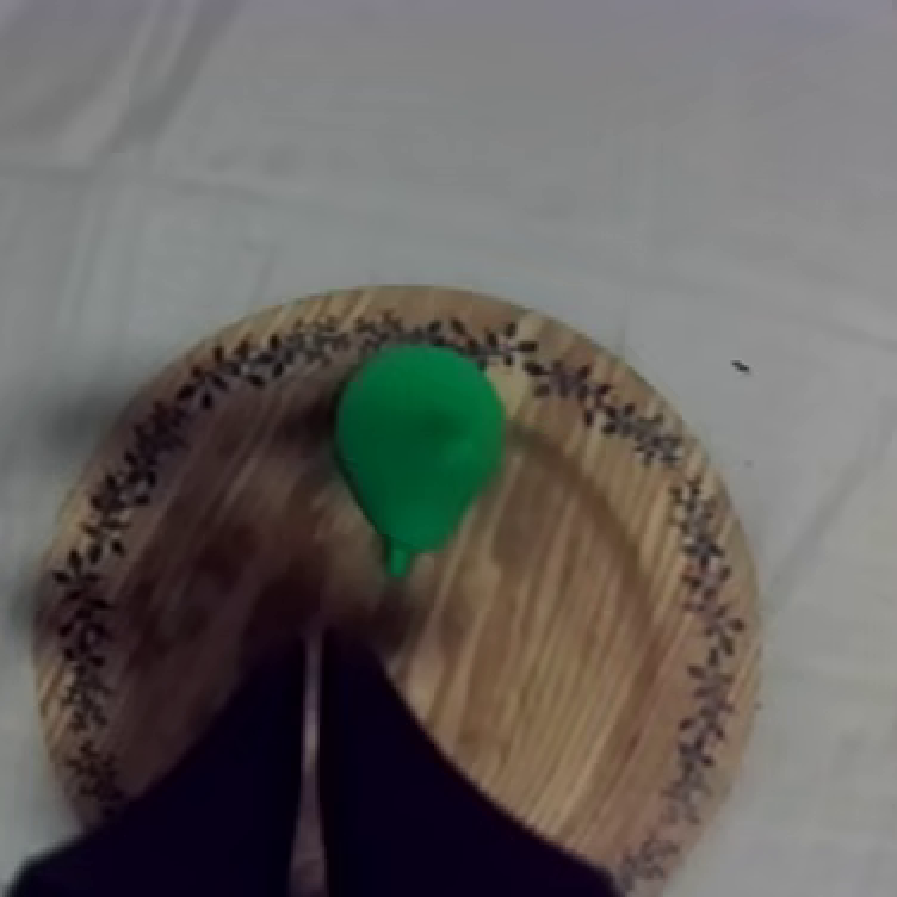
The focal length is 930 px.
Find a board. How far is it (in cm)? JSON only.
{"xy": [595, 623], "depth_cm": 37.5}
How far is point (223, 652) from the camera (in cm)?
38.0
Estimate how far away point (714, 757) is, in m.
0.354
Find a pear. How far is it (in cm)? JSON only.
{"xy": [418, 440], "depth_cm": 33.3}
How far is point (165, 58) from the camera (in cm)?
42.7
